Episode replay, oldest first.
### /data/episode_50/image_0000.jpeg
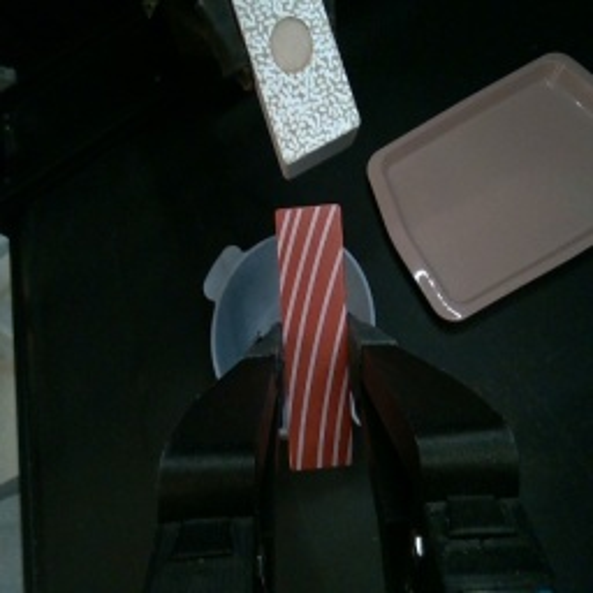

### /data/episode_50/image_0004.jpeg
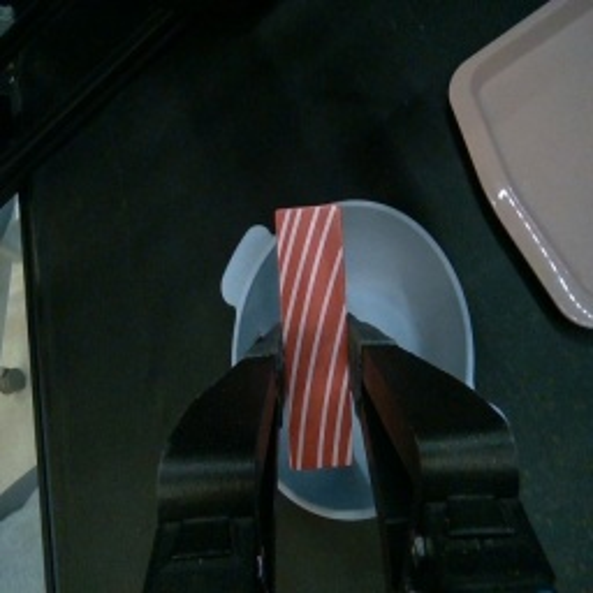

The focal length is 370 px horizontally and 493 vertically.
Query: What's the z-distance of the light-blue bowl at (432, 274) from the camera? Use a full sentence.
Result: The distance from the camera to the light-blue bowl at (432, 274) is 19 centimetres.
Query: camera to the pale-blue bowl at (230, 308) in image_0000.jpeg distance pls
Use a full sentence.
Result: The depth of the pale-blue bowl at (230, 308) in image_0000.jpeg is 29 centimetres.
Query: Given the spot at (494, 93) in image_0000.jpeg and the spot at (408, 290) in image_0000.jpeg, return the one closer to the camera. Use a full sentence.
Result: The spot at (494, 93) in image_0000.jpeg and the spot at (408, 290) in image_0000.jpeg differ in depth, and the closer of them is the spot at (408, 290) in image_0000.jpeg.
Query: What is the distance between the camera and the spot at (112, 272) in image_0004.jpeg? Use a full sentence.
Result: The depth of the spot at (112, 272) in image_0004.jpeg is 31 centimetres.
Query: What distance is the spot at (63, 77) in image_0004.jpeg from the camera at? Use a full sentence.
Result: The range from the camera to the spot at (63, 77) in image_0004.jpeg is 41 centimetres.
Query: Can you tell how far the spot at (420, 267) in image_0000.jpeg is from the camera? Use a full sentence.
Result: The camera is separated from the spot at (420, 267) in image_0000.jpeg by 31 centimetres.
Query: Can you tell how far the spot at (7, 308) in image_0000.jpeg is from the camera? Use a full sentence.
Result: As far as I can tell, the spot at (7, 308) in image_0000.jpeg is 38 centimetres from the camera.
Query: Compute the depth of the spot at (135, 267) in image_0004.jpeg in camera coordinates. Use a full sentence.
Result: In camera coordinates, the spot at (135, 267) in image_0004.jpeg has a depth of 30 centimetres.
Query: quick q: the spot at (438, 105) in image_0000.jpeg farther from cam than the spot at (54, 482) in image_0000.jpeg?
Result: Yes.
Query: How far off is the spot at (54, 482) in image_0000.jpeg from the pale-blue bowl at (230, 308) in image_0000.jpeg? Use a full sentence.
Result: distance from the pale-blue bowl at (230, 308) in image_0000.jpeg to the spot at (54, 482) in image_0000.jpeg is roughly 19 centimetres
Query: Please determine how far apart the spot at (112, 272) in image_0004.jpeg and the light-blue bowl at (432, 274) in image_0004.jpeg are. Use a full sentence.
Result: The Euclidean distance from the spot at (112, 272) in image_0004.jpeg to the light-blue bowl at (432, 274) in image_0004.jpeg measures 26 centimetres.
